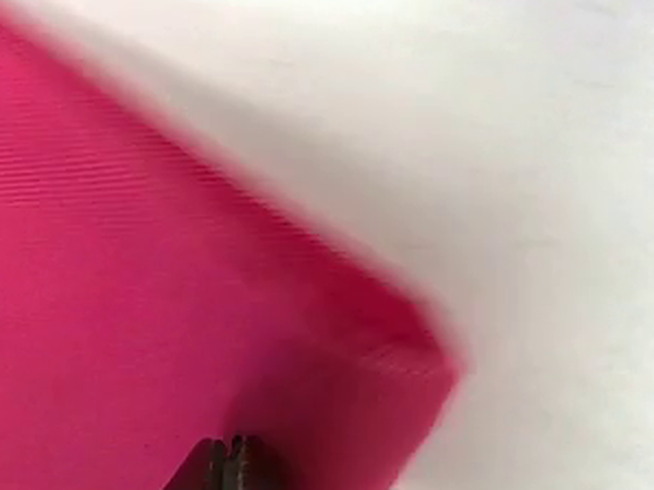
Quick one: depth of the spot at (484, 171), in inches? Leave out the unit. 6.6
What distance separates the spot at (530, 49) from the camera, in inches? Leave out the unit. 6.4
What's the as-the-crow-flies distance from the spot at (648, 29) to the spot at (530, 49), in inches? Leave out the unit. 0.8
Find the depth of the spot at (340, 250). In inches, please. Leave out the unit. 6.9
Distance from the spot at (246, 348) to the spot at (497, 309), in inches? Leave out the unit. 1.9
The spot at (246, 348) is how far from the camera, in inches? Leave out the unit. 6.8
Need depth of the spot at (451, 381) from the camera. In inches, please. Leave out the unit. 6.6
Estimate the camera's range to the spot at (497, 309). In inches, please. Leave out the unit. 6.6
